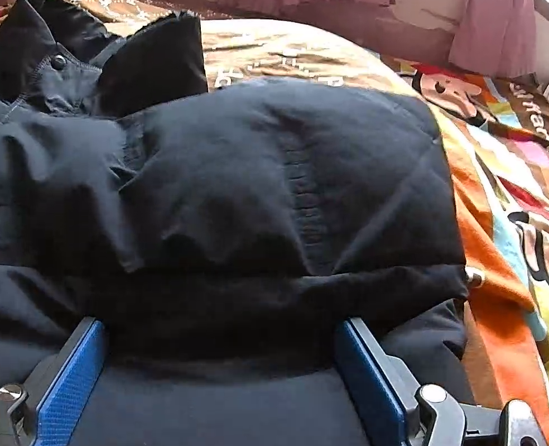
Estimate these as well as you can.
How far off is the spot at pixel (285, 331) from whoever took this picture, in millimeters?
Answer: 108 mm
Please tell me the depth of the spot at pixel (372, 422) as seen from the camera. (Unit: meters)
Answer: 0.078 m
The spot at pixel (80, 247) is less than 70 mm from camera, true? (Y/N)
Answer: N
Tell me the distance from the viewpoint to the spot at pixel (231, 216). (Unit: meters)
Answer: 0.111 m
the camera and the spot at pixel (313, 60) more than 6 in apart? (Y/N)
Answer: Y
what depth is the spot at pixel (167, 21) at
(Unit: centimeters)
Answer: 24.3 cm
